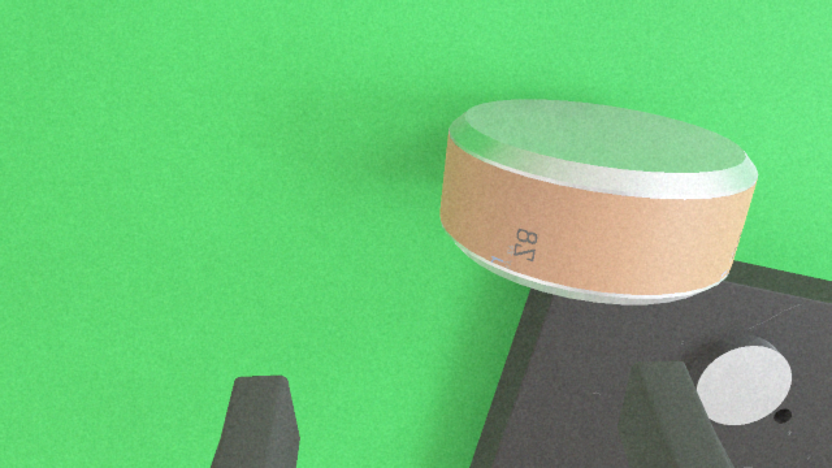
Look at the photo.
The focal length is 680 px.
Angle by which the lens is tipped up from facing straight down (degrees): 23°
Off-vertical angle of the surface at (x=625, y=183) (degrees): 45°
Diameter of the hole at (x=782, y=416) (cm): 0.7 centimetres
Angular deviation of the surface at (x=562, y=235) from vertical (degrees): 67°
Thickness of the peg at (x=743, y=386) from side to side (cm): 3.4 centimetres
